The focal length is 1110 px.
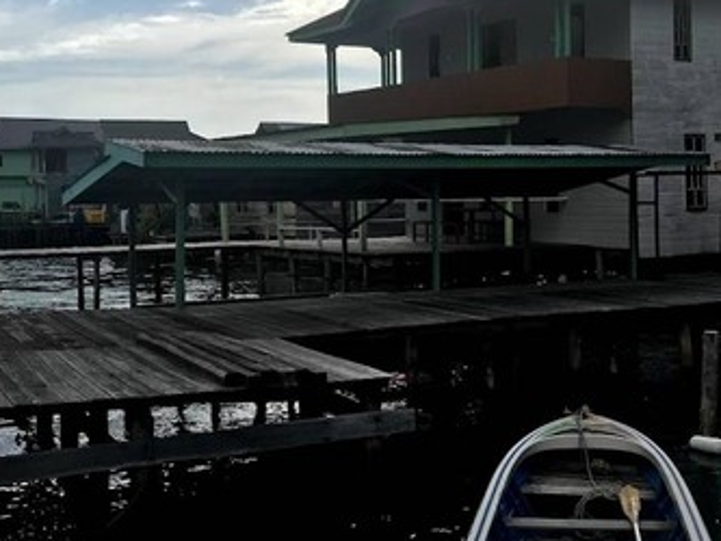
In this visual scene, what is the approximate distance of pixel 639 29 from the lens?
28815mm

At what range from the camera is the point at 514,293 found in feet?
73.8

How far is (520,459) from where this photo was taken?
493 inches

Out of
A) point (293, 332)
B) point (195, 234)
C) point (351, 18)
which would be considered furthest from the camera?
point (195, 234)

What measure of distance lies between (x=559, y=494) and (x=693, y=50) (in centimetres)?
2034

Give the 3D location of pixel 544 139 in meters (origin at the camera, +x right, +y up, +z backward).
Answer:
(5.19, 3.70, -31.20)

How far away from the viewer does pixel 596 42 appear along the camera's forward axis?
30.1m

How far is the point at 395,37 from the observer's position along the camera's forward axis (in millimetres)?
38215

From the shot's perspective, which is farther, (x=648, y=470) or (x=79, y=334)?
(x=79, y=334)

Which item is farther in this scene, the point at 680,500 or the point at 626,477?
the point at 626,477

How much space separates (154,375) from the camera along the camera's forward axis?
1371 cm

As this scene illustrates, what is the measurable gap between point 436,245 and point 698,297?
5362 millimetres

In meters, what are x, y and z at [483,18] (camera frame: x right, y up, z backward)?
(3.79, 7.71, -34.13)

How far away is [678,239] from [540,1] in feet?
26.4

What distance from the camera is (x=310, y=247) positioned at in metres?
34.8

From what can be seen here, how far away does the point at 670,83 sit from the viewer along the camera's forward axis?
95.7 ft

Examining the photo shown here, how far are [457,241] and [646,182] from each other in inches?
315

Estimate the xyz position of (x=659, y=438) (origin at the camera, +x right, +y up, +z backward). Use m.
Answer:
(5.02, -2.83, -18.28)

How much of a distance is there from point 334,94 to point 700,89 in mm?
14179

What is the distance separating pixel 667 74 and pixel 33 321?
17734mm

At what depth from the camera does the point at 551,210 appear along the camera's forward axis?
3174 centimetres

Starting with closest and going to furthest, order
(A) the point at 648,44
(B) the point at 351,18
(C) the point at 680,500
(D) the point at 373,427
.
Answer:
(C) the point at 680,500
(D) the point at 373,427
(A) the point at 648,44
(B) the point at 351,18

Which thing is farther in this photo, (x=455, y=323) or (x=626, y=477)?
(x=455, y=323)
